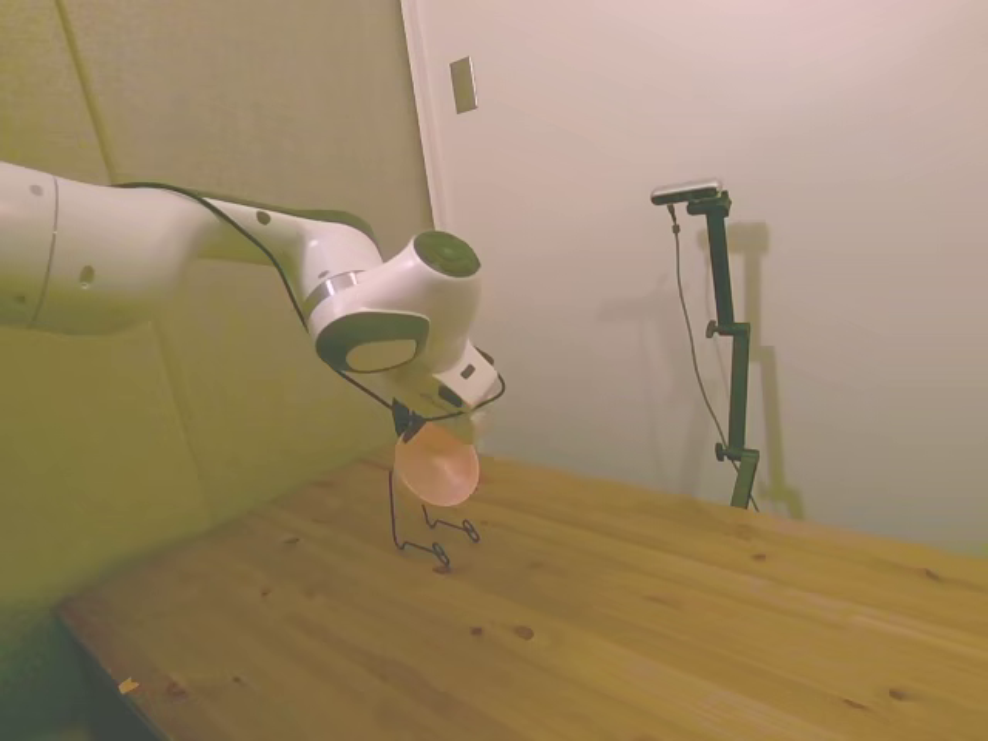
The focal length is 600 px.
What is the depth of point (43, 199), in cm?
39.0
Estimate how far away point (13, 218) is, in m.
0.37
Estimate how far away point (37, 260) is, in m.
0.38
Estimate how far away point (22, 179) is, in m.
0.39
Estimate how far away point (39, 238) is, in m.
0.38
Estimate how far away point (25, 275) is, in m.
0.38
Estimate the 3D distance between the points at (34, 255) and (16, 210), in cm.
2.8
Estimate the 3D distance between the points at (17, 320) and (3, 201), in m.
0.08
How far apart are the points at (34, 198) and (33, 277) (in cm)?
5.0
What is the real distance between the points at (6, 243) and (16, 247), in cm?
0.5
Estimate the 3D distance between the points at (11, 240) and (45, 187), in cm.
4.5
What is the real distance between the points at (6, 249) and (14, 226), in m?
0.01
